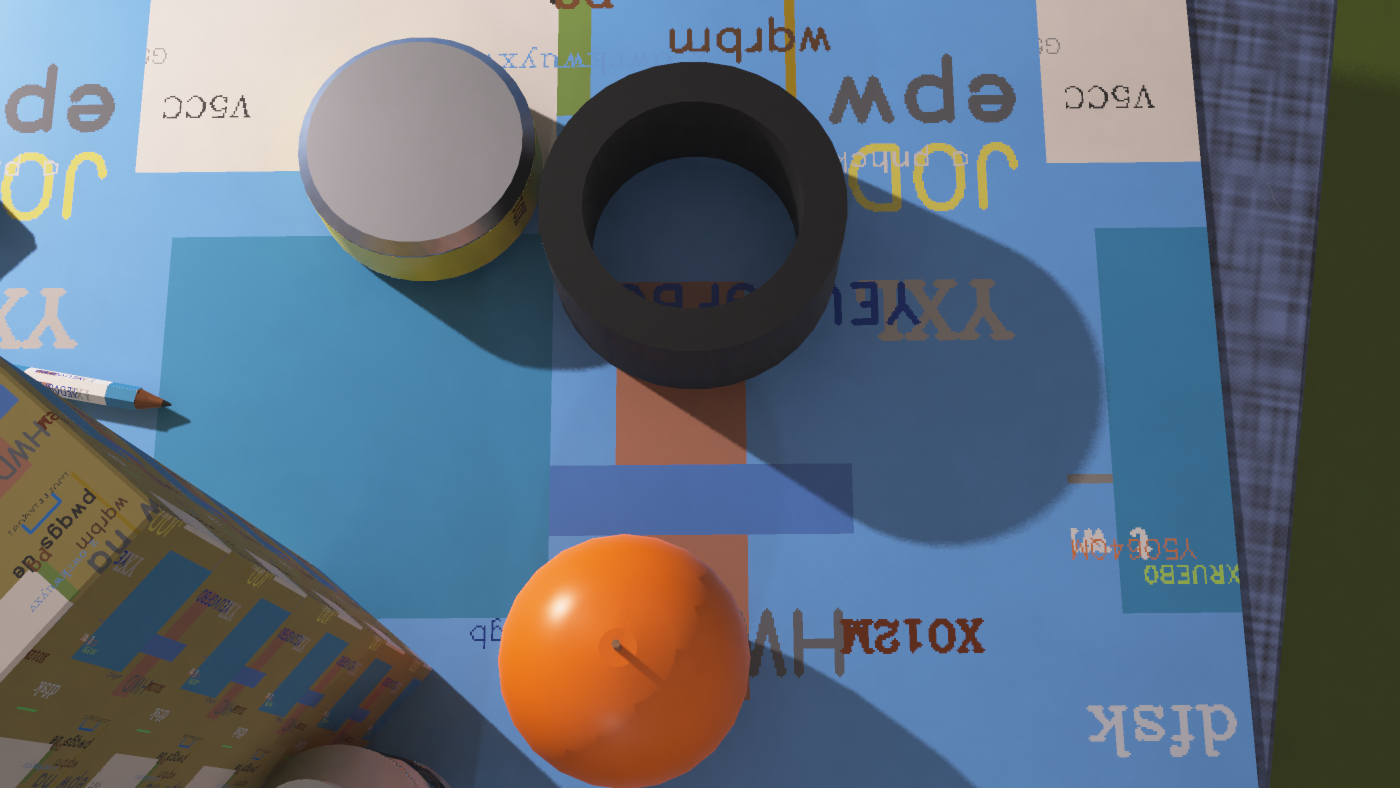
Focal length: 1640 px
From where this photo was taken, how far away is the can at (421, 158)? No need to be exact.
About 58 centimetres.
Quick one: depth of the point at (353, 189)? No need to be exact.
About 58 centimetres.
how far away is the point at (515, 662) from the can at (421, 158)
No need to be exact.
About 19 centimetres.
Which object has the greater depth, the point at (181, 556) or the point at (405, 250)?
The point at (405, 250).
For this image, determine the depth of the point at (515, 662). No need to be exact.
About 51 centimetres.
